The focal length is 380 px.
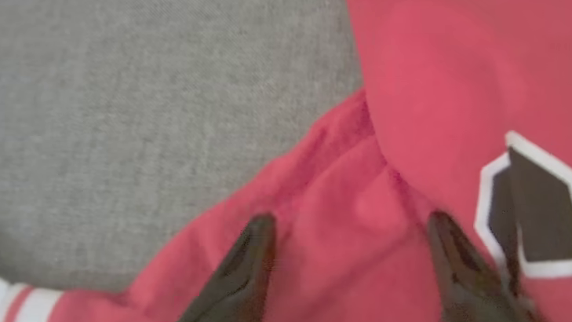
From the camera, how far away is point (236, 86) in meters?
0.14

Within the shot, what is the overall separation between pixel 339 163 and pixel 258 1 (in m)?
0.08

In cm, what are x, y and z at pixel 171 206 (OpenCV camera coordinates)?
(-3.7, 1.5, 13.3)

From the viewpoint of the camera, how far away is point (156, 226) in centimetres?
13.2

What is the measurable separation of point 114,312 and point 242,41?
0.10 m

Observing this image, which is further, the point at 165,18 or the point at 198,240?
the point at 165,18

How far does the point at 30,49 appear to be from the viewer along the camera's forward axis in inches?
6.76

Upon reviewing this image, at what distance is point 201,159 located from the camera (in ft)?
0.45

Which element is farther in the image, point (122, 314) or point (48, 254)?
point (48, 254)

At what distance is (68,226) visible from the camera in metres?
0.14

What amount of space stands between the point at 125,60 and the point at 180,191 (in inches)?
2.32

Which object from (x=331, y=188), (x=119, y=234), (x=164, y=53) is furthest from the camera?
(x=164, y=53)

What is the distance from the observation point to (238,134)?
0.450 ft

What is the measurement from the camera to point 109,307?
11.6cm

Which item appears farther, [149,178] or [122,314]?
[149,178]

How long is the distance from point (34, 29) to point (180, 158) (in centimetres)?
9.1

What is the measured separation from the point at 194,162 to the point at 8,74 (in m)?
0.09

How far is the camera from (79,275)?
5.23 inches

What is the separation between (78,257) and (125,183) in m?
0.03

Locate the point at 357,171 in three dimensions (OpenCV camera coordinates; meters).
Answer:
(0.021, 0.003, 0.111)

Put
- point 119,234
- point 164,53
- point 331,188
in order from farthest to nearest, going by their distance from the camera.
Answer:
1. point 164,53
2. point 119,234
3. point 331,188

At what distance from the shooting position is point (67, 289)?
132mm

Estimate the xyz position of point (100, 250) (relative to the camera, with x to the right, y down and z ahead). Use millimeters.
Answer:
(-60, 30, 134)
